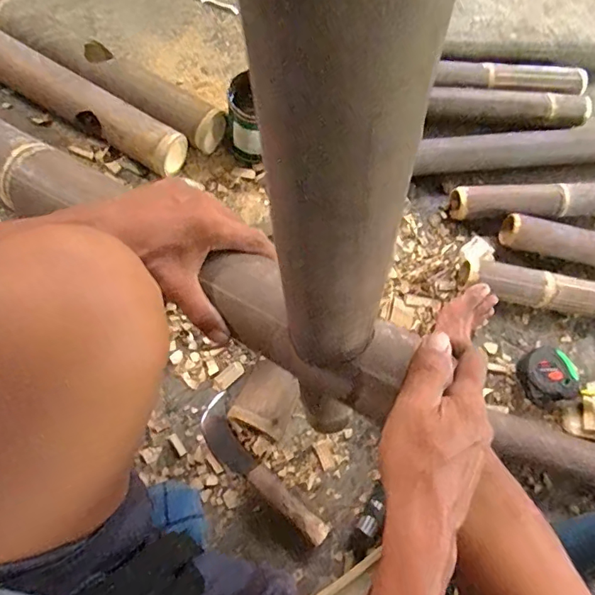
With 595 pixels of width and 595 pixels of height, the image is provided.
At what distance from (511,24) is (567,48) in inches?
5.56

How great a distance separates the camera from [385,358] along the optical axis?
0.359 m

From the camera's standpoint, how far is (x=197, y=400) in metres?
0.712

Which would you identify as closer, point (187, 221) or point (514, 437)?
point (187, 221)

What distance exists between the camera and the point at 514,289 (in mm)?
751

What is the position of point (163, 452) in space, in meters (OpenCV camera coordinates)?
(-0.190, 0.221, 0.683)

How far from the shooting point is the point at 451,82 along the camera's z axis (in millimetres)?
861

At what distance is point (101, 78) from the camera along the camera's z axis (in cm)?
81.6

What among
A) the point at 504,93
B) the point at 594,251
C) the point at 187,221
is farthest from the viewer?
the point at 504,93

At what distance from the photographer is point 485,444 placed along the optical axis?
13.11 inches

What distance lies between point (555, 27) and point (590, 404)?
0.772 m

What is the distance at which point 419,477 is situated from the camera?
0.296 meters

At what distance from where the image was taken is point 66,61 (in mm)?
853

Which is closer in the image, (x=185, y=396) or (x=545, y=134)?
(x=185, y=396)

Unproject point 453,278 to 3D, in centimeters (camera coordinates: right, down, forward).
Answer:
(26.0, -3.2, 79.7)

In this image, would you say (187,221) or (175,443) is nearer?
(187,221)

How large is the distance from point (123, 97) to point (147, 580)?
28.39 inches

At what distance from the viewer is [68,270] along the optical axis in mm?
234

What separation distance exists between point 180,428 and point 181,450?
0.104 ft

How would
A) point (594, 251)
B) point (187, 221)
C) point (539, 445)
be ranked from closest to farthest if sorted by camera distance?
point (187, 221), point (539, 445), point (594, 251)

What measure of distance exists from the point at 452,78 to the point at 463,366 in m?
0.695

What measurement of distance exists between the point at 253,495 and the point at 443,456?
0.437 meters

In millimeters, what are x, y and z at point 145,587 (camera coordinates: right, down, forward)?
(-128, 245, 405)
